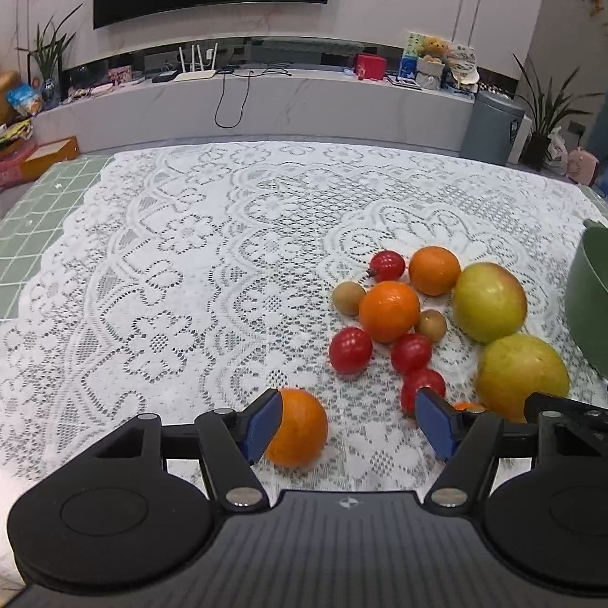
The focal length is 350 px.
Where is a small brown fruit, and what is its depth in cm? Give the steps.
Position in the image: (347, 296)
Opposite edges: (341, 313), (353, 282)
Apparent size = √((353 − 341)² + (313 − 282)²) = 33 px
True size ≈ 2.6 cm
Distance from the camera = focal length × true size / apparent size = 350 × 2.6 / 33 = 27.6 cm
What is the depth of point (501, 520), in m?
0.050
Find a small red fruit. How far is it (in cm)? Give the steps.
Position in the image: (412, 351)
Opposite edges: (391, 360), (431, 344)
Apparent size = √((431 − 391)² + (360 − 344)²) = 43 px
True size ≈ 3.1 cm
Distance from the camera = focal length × true size / apparent size = 350 × 3.1 / 43 = 25.2 cm
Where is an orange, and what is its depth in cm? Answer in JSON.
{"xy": [300, 437], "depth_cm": 18.1}
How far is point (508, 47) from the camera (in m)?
1.441
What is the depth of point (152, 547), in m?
0.041
